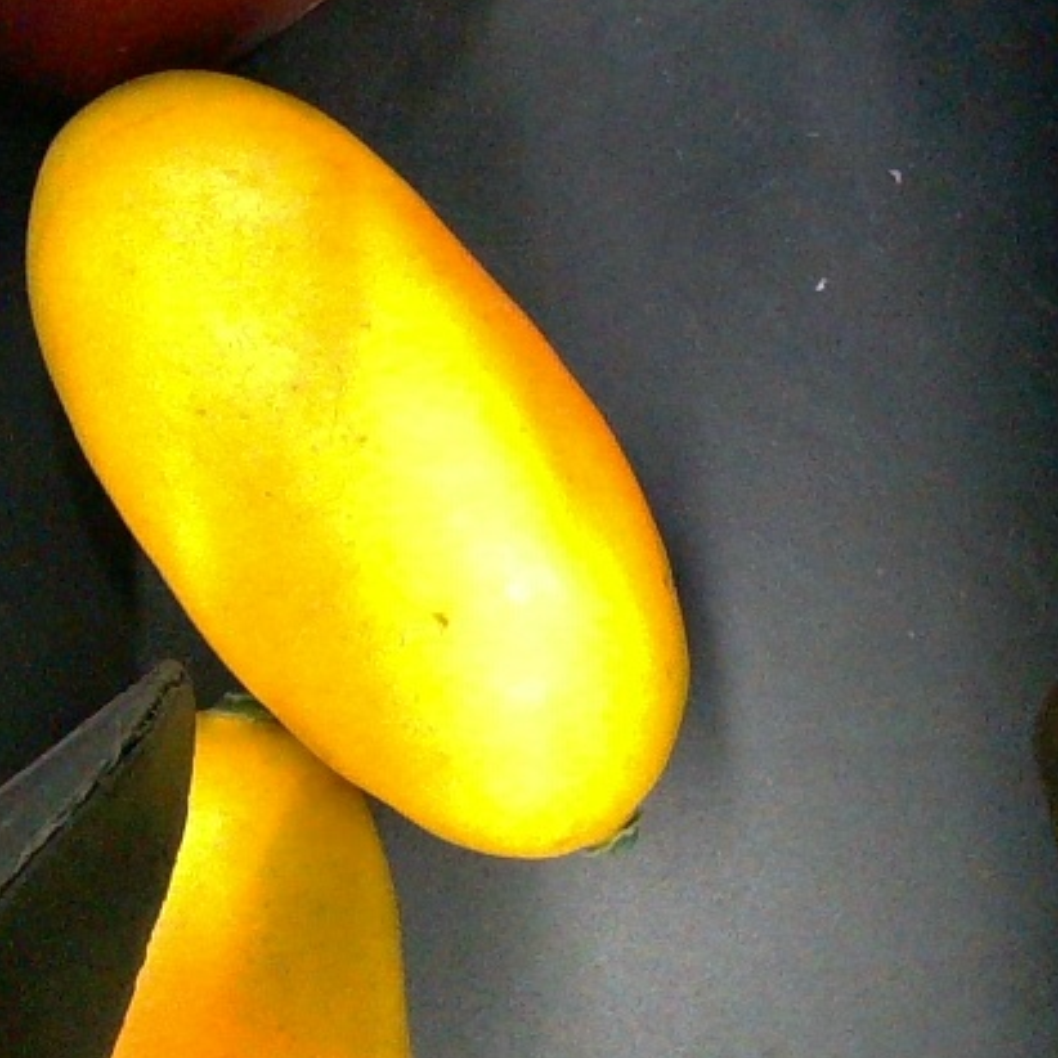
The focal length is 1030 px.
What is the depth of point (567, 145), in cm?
18.0
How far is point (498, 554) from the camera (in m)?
0.115
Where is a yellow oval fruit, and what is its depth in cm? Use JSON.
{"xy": [356, 462], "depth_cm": 11.5}
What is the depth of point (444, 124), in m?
0.177
